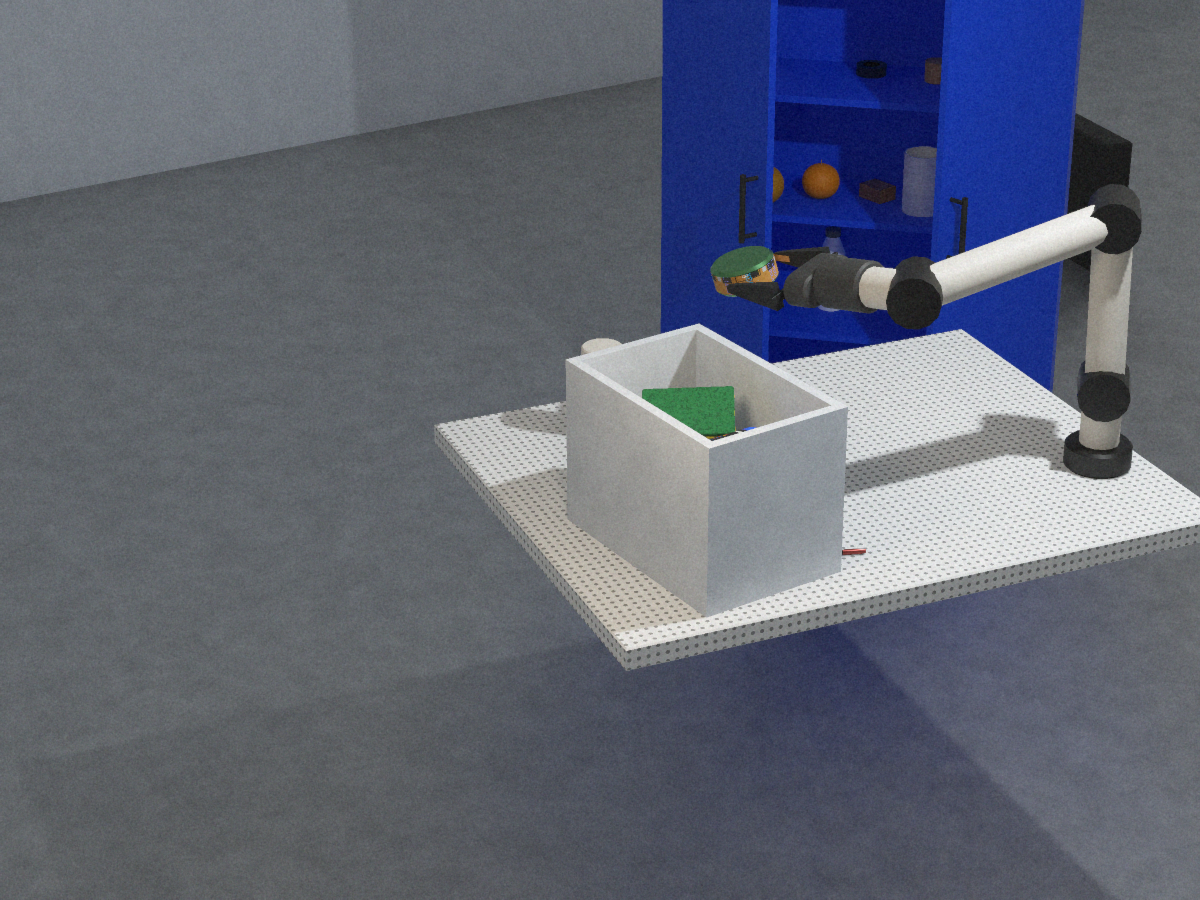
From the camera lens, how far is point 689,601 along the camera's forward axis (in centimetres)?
293.2

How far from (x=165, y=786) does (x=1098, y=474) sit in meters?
1.520

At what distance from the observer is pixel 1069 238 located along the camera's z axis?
10.063ft

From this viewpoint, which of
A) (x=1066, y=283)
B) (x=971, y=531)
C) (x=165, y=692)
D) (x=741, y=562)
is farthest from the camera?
(x=1066, y=283)

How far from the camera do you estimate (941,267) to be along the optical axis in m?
3.025

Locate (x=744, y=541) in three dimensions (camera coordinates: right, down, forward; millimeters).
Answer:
(168, 107, 2897)

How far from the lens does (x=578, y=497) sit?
309.6cm

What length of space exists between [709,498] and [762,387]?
239 millimetres

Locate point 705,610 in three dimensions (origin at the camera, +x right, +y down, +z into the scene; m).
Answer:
(0.123, 0.188, 2.906)

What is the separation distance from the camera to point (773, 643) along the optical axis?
4196 millimetres

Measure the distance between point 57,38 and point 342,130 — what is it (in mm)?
835

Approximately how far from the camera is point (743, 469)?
112.36 inches

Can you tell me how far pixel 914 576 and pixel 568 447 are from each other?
1.492 feet

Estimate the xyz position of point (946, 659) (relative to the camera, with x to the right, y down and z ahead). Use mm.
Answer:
(578, 349, 4146)

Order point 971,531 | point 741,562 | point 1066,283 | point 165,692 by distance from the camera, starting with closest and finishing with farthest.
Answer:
point 741,562 → point 971,531 → point 165,692 → point 1066,283

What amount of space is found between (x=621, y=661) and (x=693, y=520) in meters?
0.183

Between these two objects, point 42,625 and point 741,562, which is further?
point 42,625

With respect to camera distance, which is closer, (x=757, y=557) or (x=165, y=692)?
(x=757, y=557)

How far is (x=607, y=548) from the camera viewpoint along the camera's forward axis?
3.064m

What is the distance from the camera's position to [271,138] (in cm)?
646.9

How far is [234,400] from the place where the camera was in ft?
16.689

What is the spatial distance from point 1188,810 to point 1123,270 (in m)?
1.016
